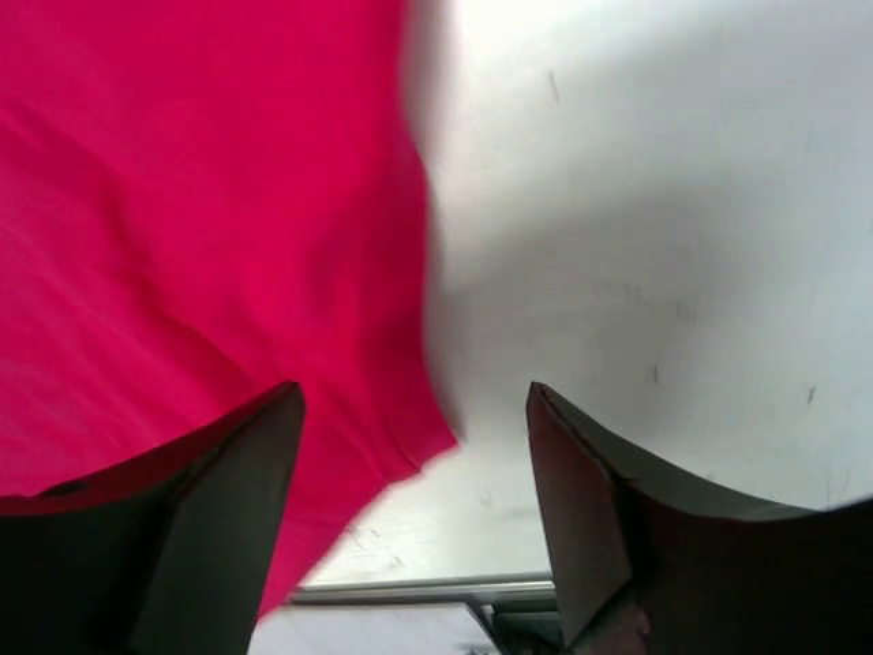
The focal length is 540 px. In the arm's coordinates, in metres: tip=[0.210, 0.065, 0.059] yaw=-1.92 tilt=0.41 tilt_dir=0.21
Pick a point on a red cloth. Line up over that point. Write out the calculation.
Red cloth: at (213, 178)
Where the gripper would land: (449, 315)
Offset right in the image ≈ -0.071 m
Offset up in the image ≈ 0.049 m
Image right, in the arm's axes = (cos(yaw), sin(yaw)) = (cos(-1.92), sin(-1.92)) = (-0.342, -0.940)
Image up, in the arm's axes = (-sin(yaw), cos(yaw)) = (0.940, -0.342)
Move = offset right × image right + offset up × image up = -0.071 × (-0.342, -0.940) + 0.049 × (0.940, -0.342) = (0.070, 0.050) m
Goal = tip + move = (0.210, 0.065) + (0.070, 0.050) = (0.280, 0.115) m
Distance to move = √(0.070² + 0.050²) = 0.086 m
Lined up before moving (within 0.02 m)? 0.086 ≥ 0.02, so no
